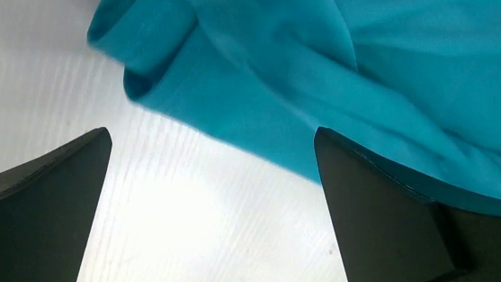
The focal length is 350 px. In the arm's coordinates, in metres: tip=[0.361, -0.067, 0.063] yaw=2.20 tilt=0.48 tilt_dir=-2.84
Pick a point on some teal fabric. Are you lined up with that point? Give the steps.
Teal fabric: at (276, 7)
Spot straight below the gripper: (200, 97)
Gap right in the image ≈ 0.032 m
Gap up in the image ≈ 0.049 m
Image right, in the arm's axes = (cos(yaw), sin(yaw)) = (cos(2.20), sin(2.20)) = (-0.589, 0.808)
Image up, in the arm's axes = (-sin(yaw), cos(yaw)) = (-0.808, -0.589)
Move = gap right × image right + gap up × image up = 0.032 × (-0.589, 0.808) + 0.049 × (-0.808, -0.589) = (-0.058, -0.003) m
New position = tip + move = (0.361, -0.067) + (-0.058, -0.003) = (0.303, -0.070) m
Distance to move = √((-0.058)² + (-0.003)²) = 0.058 m
Lined up (within 0.02 m)? 0.058 ≥ 0.02, so no
